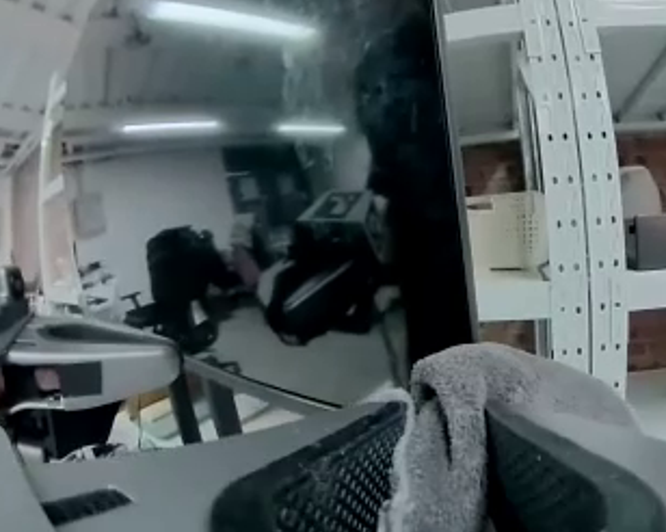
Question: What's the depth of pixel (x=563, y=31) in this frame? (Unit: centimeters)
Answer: 32.1 cm

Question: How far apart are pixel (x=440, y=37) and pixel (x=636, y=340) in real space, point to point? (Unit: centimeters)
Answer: 121.8 cm

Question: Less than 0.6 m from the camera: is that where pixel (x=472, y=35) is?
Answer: yes

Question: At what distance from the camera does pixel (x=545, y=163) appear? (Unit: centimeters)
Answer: 36.0 cm

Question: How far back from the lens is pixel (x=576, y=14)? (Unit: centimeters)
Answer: 30.7 cm

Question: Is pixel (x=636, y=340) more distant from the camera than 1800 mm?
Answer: no

